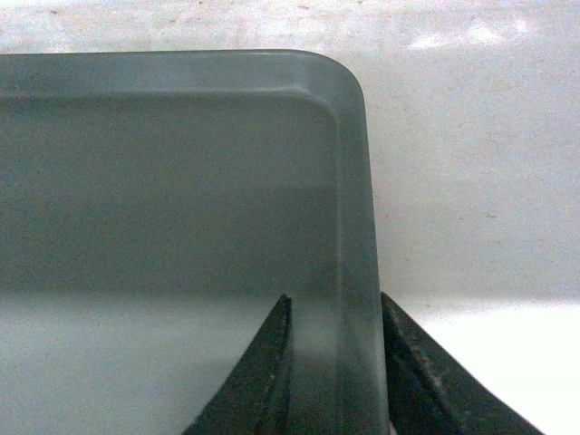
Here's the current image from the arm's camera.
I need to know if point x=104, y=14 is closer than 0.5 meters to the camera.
Yep
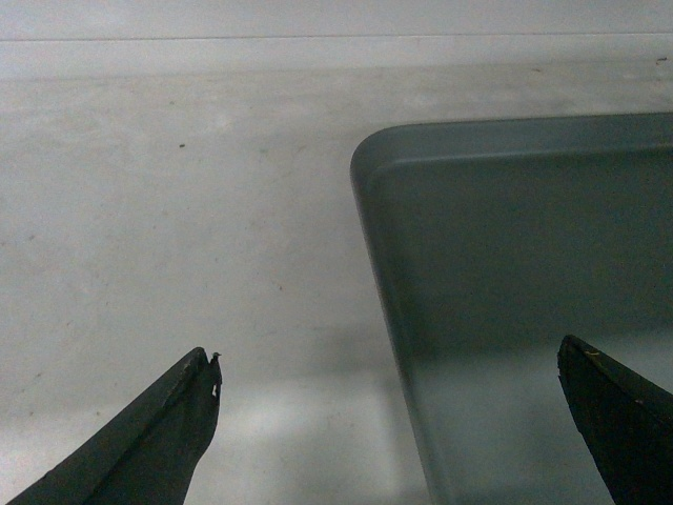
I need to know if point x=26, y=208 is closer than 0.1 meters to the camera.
Nope
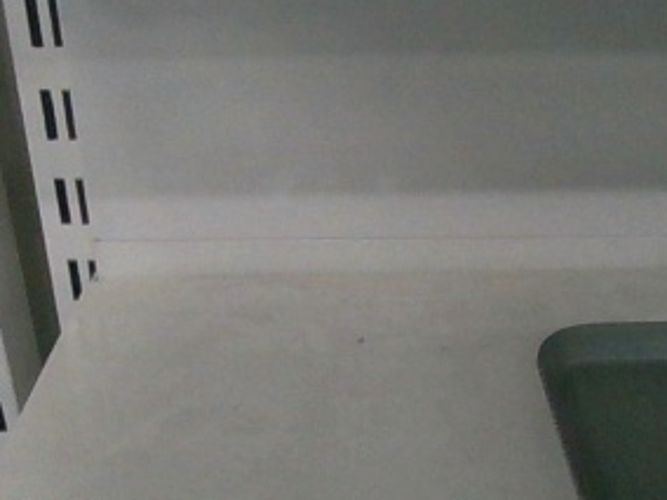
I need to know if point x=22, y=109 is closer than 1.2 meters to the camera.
Yep
